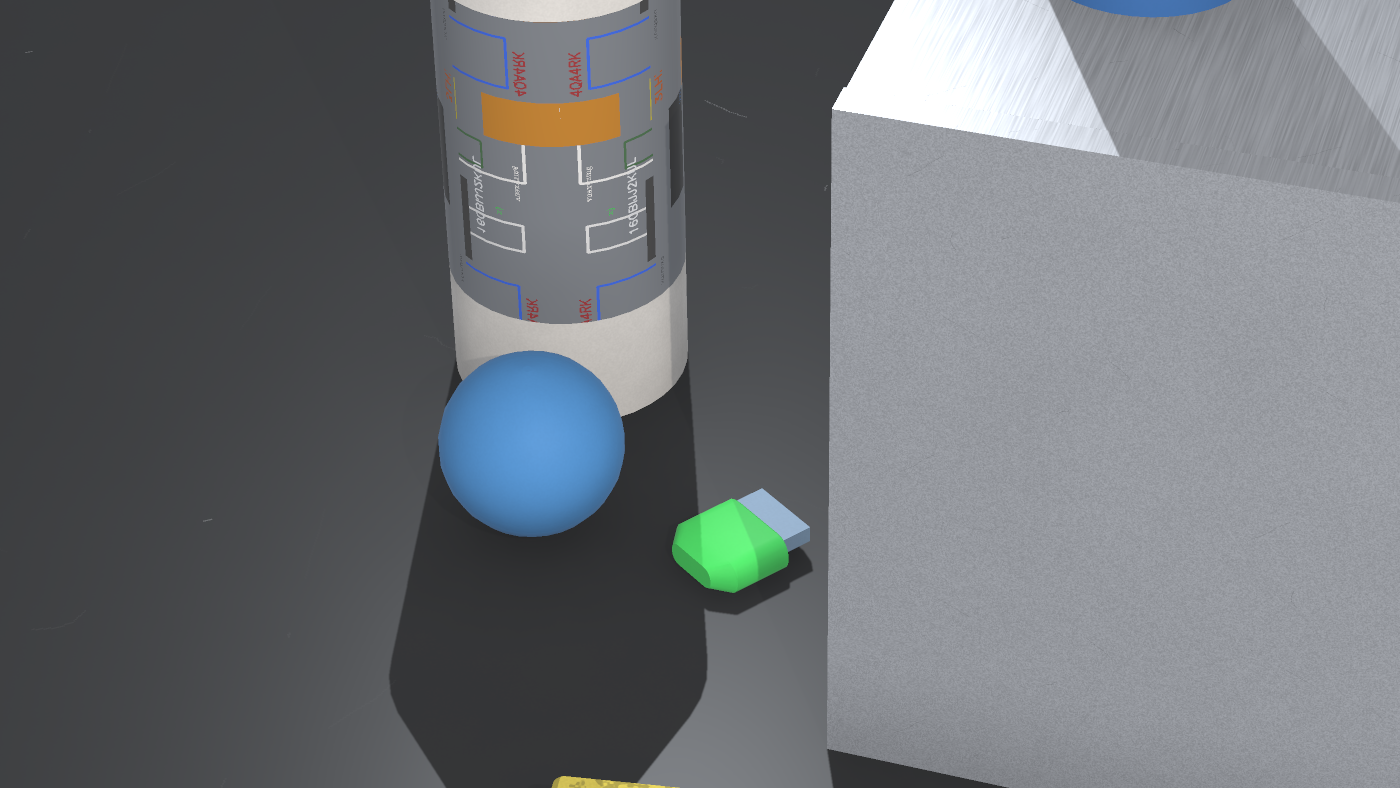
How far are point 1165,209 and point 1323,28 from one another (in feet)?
0.257

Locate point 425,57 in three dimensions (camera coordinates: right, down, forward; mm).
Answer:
(-101, -124, 1313)

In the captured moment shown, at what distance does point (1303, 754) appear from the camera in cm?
95.9

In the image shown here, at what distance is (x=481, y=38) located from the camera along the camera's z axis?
1.055m

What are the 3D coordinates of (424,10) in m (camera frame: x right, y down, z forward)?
(-0.104, -0.144, 1.339)

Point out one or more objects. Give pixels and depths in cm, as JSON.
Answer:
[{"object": "plug", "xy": [738, 541], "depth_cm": 107.0}]

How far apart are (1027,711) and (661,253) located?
8.40 inches

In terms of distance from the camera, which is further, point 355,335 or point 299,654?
point 355,335

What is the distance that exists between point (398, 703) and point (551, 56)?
19.6cm

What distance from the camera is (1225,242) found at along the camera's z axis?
0.869 m

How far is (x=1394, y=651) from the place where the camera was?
0.928 m

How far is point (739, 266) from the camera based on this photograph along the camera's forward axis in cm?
120.4

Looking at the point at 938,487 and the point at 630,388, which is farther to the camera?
the point at 630,388

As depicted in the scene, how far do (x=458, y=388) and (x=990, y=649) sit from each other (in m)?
0.198

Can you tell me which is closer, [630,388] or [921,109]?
[921,109]

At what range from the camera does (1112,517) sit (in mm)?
931

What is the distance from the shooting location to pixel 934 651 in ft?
3.213

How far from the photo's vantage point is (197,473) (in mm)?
1119
